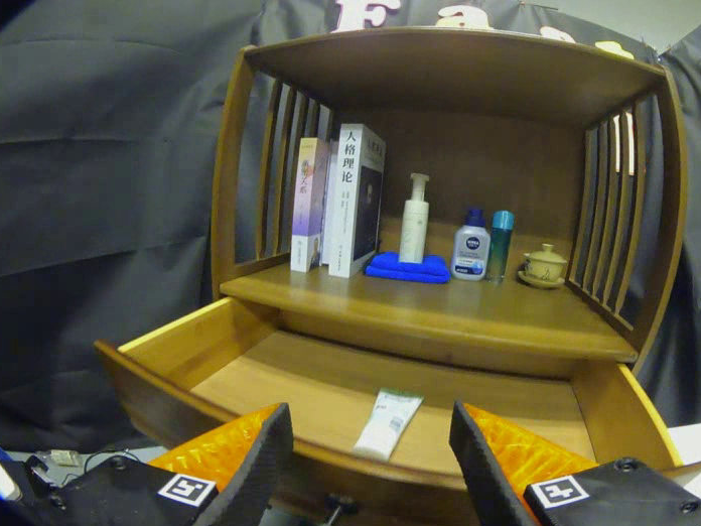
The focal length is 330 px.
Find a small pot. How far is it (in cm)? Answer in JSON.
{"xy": [545, 262], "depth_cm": 52.6}
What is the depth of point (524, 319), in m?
0.383
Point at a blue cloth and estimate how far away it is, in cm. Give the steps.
Location: (428, 272)
Edges: (368, 264), (448, 270)
Size in the image = √((448 - 368)² + (270 - 264)²) = 80 px
True size ≈ 13.0 cm
Distance = focal length × true size / size in the image = 330 × 13.0 / 80 = 53.6 cm
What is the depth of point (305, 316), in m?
0.520
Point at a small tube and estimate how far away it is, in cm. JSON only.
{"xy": [397, 405], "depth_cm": 36.0}
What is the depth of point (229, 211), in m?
0.408
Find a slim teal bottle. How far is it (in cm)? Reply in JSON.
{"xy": [500, 237], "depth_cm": 54.0}
